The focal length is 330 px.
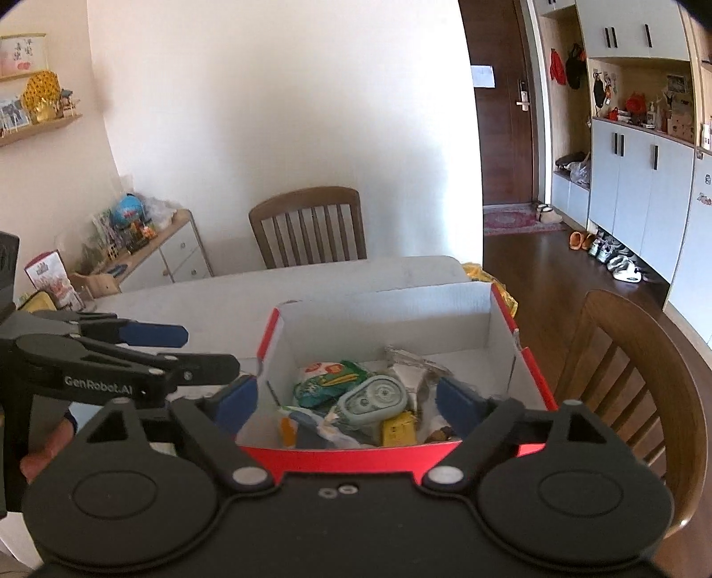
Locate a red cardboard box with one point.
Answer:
(529, 374)

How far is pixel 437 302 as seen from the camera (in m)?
0.401

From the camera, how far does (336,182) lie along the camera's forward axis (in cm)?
128.2

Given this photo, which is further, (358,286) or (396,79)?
(396,79)

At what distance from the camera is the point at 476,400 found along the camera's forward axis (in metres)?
0.098

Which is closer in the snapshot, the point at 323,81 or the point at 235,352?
the point at 235,352

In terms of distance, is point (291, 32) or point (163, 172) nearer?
point (291, 32)

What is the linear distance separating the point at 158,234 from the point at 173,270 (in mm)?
180

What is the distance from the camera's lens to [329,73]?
1.027 m

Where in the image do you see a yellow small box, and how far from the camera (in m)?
(398, 429), 0.304 m

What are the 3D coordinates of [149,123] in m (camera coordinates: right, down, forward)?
(-0.885, -0.799, 1.109)

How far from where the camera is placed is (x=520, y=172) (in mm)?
2609

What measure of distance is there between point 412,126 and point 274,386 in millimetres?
1145

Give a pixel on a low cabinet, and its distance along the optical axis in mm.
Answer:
(151, 254), 1068 mm

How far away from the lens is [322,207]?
1.293 meters

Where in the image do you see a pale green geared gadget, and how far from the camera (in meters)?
[374,398], 0.332 meters

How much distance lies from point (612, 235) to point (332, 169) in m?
1.959

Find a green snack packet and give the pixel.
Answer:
(329, 377)

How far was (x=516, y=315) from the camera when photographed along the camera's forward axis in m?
1.607

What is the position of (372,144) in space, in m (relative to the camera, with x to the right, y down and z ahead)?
(0.090, -0.623, 1.188)

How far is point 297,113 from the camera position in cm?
112.2

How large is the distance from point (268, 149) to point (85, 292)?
873 millimetres
